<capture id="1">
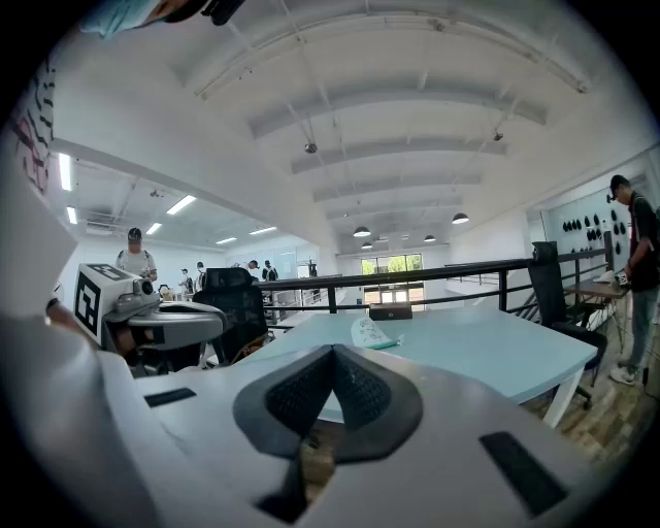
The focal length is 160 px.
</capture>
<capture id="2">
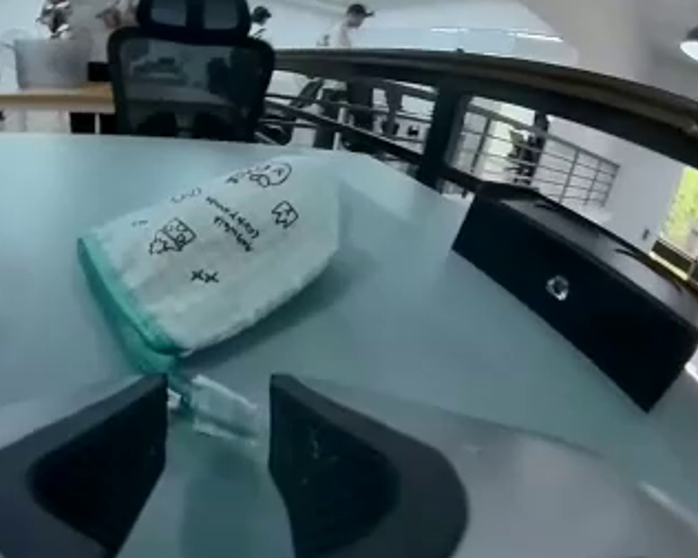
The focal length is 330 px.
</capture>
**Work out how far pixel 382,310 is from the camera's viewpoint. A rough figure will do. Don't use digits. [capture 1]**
three feet

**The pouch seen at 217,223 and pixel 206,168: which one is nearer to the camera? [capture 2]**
the pouch seen at 217,223

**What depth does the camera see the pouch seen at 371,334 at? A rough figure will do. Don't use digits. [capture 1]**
two feet

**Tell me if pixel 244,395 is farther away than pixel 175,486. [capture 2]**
yes

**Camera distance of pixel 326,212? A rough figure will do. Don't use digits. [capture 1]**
nineteen feet

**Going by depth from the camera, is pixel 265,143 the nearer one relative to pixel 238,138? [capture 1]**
no

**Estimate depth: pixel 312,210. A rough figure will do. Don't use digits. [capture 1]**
sixteen feet

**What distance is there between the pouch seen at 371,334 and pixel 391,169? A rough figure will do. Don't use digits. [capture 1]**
fourteen feet

